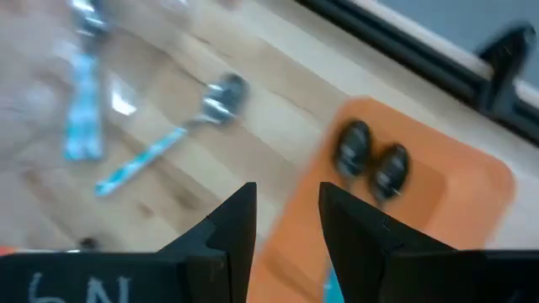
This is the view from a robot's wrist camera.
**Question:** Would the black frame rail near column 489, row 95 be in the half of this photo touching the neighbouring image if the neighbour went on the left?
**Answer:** No

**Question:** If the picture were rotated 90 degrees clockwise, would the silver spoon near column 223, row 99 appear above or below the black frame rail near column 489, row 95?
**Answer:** Above

